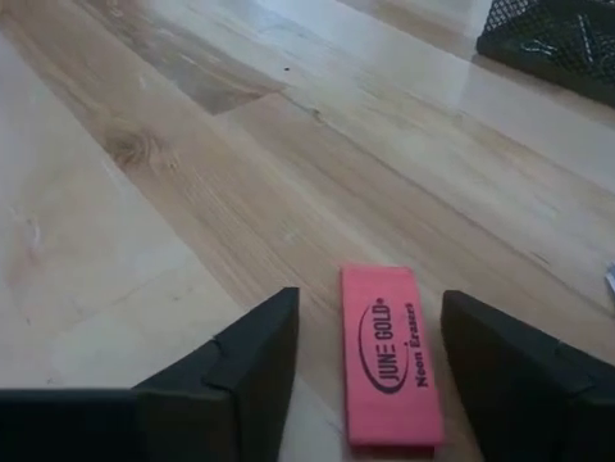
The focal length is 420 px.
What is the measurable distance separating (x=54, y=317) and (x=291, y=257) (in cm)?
5.3

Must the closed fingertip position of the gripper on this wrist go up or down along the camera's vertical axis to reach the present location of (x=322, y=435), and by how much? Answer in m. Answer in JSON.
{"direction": "down", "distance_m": 0.020}

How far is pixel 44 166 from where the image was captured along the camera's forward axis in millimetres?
120

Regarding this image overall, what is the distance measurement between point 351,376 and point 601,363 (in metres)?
0.04

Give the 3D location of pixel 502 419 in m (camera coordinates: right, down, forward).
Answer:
(0.035, 0.034, 0.073)

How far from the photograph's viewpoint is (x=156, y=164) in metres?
0.12

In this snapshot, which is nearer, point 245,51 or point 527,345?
point 527,345

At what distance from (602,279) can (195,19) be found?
18.6 centimetres

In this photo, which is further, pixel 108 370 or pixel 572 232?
pixel 572 232

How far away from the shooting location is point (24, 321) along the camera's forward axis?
3.56 inches

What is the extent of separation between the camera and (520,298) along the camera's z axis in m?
0.10

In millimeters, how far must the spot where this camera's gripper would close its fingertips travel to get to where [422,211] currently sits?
31

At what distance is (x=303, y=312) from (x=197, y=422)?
2.00 inches

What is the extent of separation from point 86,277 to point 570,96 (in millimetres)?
184

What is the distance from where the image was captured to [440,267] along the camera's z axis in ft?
0.35

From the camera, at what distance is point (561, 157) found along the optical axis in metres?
0.14

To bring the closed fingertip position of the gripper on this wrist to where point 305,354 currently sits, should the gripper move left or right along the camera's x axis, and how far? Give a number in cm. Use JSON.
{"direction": "left", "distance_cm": 1.8}

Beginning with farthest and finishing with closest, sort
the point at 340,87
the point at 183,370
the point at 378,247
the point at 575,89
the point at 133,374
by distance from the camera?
the point at 575,89, the point at 340,87, the point at 378,247, the point at 133,374, the point at 183,370

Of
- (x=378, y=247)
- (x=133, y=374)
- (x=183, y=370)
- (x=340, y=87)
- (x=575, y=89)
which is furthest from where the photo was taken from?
(x=575, y=89)

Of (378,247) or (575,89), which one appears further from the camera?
(575,89)

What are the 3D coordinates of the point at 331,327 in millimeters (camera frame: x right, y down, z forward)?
(5, 22, 93)

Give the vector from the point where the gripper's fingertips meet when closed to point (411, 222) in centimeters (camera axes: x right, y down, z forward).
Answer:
(1.2, -2.1, 0.6)

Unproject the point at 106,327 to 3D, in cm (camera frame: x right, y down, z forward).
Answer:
(-4.2, 2.0, 9.1)

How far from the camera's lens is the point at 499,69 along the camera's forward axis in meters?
0.17

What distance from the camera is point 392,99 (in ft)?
0.50

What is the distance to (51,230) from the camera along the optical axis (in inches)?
4.18

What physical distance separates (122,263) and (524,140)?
0.13 metres
